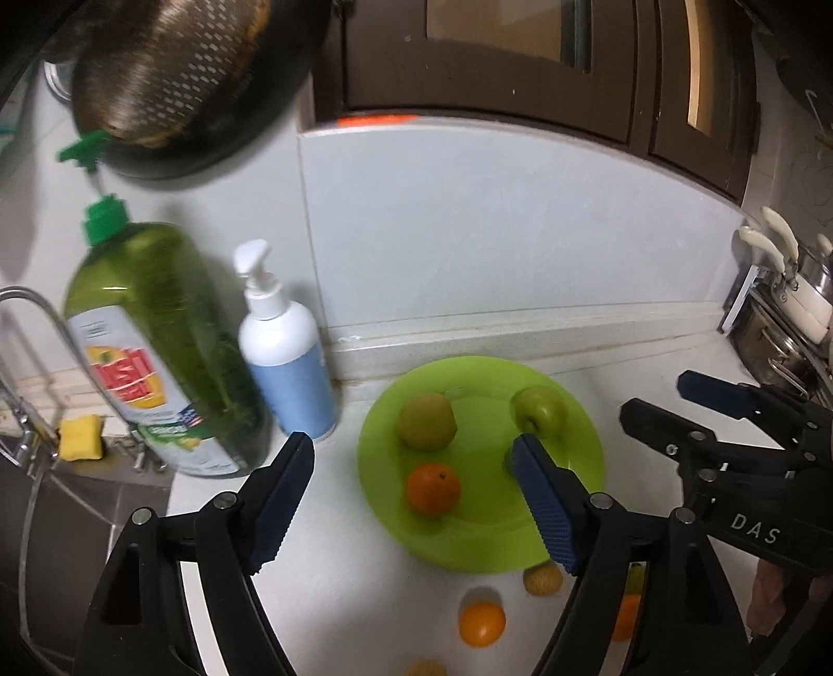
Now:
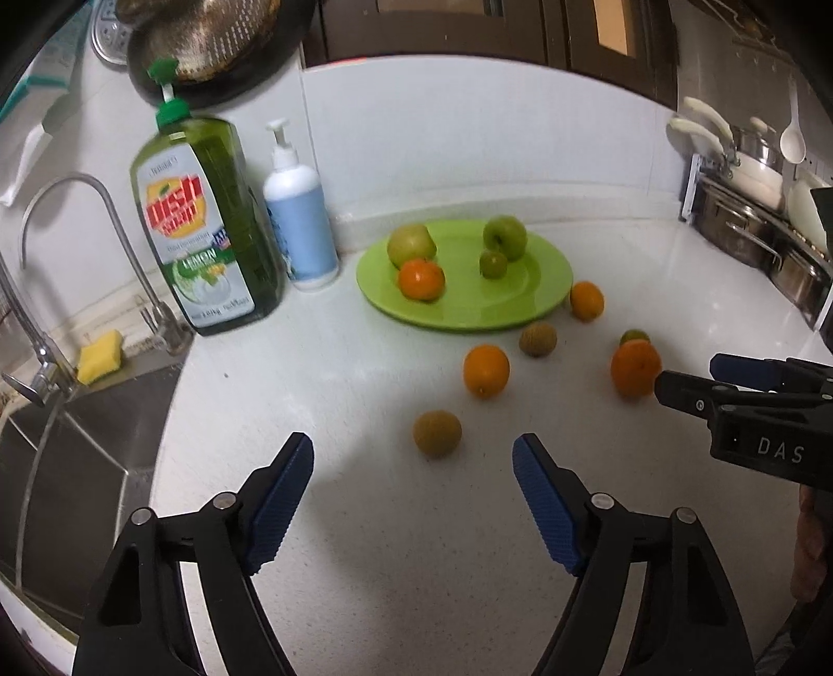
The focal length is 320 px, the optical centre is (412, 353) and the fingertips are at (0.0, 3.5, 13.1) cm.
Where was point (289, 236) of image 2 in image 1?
[277, 402]
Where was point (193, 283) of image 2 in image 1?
[166, 446]
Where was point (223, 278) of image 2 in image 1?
[199, 449]
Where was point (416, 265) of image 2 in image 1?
[427, 476]
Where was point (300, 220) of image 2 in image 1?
[289, 389]
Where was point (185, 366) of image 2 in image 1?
[172, 492]
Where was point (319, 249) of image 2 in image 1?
[314, 414]
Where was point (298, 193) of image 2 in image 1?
[286, 358]
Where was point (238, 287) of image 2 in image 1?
[218, 457]
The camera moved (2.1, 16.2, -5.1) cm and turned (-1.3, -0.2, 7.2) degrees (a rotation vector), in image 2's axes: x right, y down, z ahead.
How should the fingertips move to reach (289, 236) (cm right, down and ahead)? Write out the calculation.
Match in image 1: (277, 402)
Lens distortion: too large to triangulate
Depth by eye ≈ 28.6 cm
Right of the camera ≈ -12.2 cm
Down from the camera ≈ -11.6 cm
Offset = (right, down, depth) - fingertips = (-12.2, -11.6, 28.6) - (0.0, 3.5, 13.1) = (-12.2, -15.1, 15.5) cm
Would closing now pinch that exact spot? no
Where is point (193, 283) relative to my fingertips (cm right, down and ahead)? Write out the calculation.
Match in image 1: (166, 446)
Lens distortion: too large to triangulate
Depth by eye ≈ 24.8 cm
Right of the camera ≈ -20.8 cm
Down from the camera ≈ -6.6 cm
Offset = (right, down, depth) - fingertips = (-20.8, -6.6, 24.8) - (0.0, 3.5, 13.1) = (-20.8, -10.1, 11.7) cm
Would closing now pinch that exact spot? no
